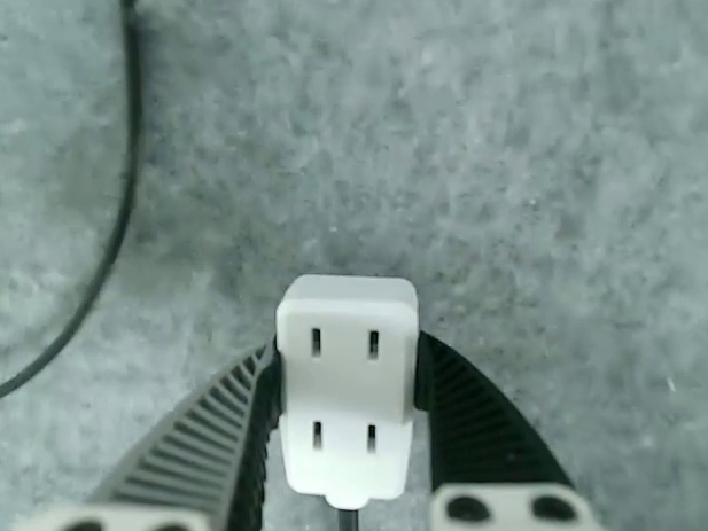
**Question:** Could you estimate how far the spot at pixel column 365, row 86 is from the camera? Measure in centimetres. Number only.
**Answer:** 12.3

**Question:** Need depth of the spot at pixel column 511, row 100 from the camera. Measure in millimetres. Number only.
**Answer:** 121

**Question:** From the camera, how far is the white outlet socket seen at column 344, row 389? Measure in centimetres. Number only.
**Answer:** 12.0

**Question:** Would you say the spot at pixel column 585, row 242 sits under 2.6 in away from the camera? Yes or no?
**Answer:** No

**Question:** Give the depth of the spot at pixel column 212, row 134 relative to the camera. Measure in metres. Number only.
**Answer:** 0.131

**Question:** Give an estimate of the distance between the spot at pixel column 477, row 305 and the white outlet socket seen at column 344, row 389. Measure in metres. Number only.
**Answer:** 0.046

